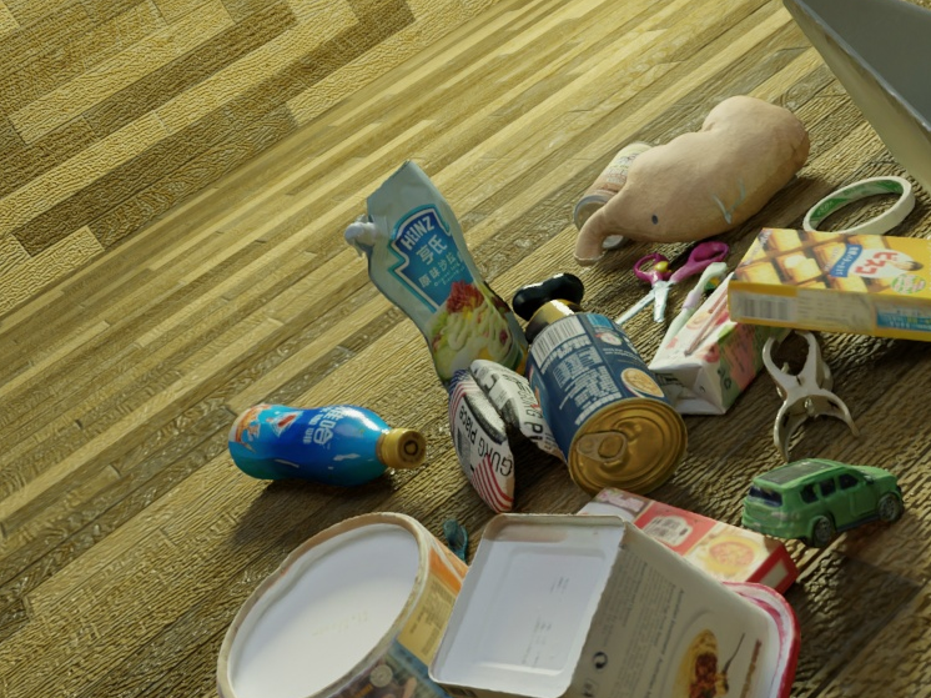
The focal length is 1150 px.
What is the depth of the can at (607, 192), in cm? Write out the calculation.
Endpoints: (636, 141), (604, 250)
True span ≈ 10.9 cm
Span in pixels = sqrt((636 - 604)^2 + (250 - 141)^2) = 114 px
Depth = focal length * true span / span in pixels = 1150 * 10.9 / 114 = 110.0 cm
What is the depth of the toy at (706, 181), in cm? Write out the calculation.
Endpoints: (574, 257), (802, 123)
True span ≈ 23.0 cm
Span in pixels = sqrt((802 - 574)^2 + (257 - 123)^2) = 264 px
Depth = focal length * true span / span in pixels = 1150 * 23.0 / 264 = 100.2 cm
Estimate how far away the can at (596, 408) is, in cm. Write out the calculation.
Endpoints: (552, 300), (648, 493)
True span ≈ 13.7 cm
Span in pixels = sqrt((648 - 552)^2 + (493 - 300)^2) = 216 px
Depth = focal length * true span / span in pixels = 1150 * 13.7 / 216 = 72.9 cm
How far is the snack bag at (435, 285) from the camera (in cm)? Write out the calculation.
Endpoints: (395, 170), (518, 370)
True span ≈ 18.2 cm
Span in pixels = sqrt((518 - 395)^2 + (370 - 170)^2) = 235 px
Depth = focal length * true span / span in pixels = 1150 * 18.2 / 235 = 89.1 cm
